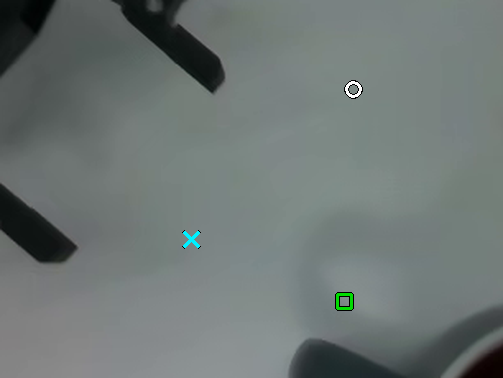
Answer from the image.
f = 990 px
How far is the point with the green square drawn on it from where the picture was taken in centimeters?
33.5 cm
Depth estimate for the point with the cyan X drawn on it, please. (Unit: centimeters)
34.7 cm
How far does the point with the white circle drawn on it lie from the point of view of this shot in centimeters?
34.8 cm
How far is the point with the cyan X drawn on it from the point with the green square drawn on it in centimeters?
5.7 cm
